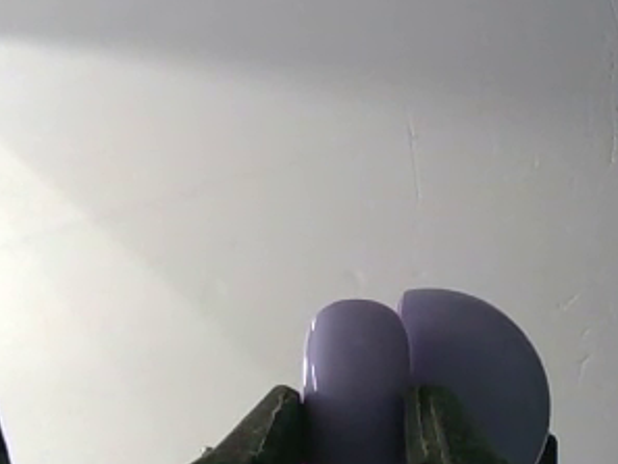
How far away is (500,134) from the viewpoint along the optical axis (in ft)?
2.524

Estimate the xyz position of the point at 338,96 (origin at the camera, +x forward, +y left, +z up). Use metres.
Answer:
(0.834, -0.031, 0.134)

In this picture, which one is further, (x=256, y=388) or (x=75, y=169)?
(x=75, y=169)

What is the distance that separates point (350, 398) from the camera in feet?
0.461

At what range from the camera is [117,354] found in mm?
969

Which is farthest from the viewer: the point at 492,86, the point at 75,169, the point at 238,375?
the point at 75,169

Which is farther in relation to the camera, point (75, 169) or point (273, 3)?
point (75, 169)

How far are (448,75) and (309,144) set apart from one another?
15.9 centimetres

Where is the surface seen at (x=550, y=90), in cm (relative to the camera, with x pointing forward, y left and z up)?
(74.7, -22.2, 13.0)

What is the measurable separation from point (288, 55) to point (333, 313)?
72.8cm

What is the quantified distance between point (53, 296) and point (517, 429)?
90.7cm

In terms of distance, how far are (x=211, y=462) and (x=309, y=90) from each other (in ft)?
2.504

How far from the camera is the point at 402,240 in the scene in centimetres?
81.7

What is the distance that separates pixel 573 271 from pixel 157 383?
0.487 meters

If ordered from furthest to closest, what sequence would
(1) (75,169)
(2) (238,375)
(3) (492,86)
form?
(1) (75,169) → (2) (238,375) → (3) (492,86)

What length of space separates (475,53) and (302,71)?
17.8 centimetres

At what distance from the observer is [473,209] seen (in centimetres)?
78.5

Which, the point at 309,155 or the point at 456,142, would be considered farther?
the point at 309,155

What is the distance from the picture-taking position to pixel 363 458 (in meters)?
0.141

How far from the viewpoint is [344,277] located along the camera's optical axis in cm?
84.5

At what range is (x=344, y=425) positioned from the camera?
140mm

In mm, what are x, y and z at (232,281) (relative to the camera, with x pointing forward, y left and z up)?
(899, 81, -55)

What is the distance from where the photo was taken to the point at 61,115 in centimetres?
97.2
